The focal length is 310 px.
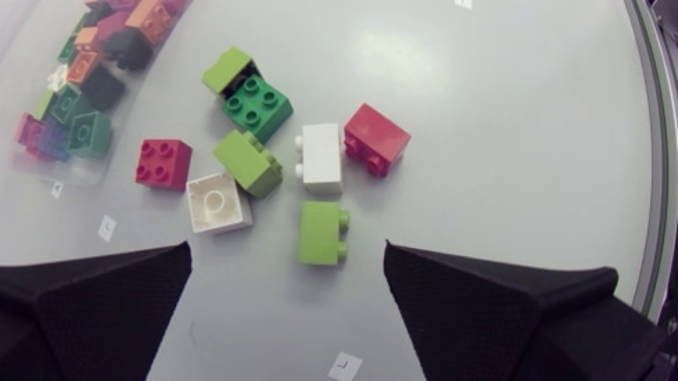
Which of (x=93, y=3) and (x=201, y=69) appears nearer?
(x=93, y=3)

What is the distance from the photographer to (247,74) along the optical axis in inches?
7.32

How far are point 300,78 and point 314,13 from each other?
6.2 cm

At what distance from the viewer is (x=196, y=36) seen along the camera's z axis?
220mm

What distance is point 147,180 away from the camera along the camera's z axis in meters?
0.18

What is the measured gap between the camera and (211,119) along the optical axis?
0.20 metres

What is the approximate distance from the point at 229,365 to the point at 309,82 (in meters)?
0.20

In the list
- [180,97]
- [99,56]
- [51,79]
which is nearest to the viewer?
[51,79]

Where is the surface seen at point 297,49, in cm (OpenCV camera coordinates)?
(-2.8, -10.2, 21.0)

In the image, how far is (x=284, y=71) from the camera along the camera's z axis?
0.679 ft

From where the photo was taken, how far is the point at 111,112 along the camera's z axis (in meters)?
0.19

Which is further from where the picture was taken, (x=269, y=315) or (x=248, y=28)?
(x=248, y=28)

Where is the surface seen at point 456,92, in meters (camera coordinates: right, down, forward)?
(0.082, -0.065, 0.197)

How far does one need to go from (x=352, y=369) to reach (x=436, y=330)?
11.8 cm

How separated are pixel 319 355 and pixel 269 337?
0.106 feet

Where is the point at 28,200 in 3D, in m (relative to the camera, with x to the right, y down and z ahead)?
(-0.311, 0.017, 0.203)

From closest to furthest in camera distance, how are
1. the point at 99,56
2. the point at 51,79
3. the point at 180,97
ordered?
1. the point at 51,79
2. the point at 99,56
3. the point at 180,97

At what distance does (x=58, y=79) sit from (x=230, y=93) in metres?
0.12

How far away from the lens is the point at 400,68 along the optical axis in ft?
0.67

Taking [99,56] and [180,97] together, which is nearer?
[99,56]

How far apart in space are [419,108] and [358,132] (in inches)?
2.34

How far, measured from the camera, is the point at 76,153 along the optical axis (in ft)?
0.54

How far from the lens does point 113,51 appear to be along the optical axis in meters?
0.17
